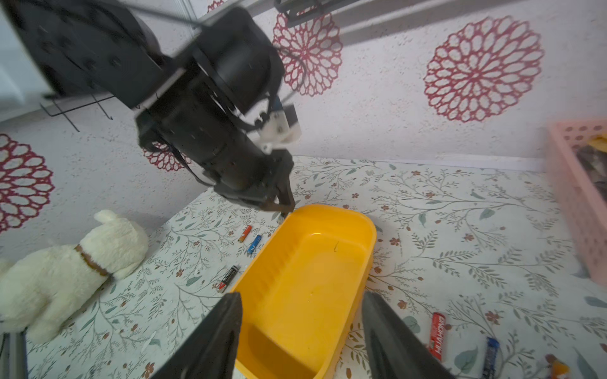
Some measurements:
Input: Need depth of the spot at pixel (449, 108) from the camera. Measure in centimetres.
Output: 45
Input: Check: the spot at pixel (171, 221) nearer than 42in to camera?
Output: yes
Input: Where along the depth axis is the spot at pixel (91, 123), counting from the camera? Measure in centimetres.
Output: 53
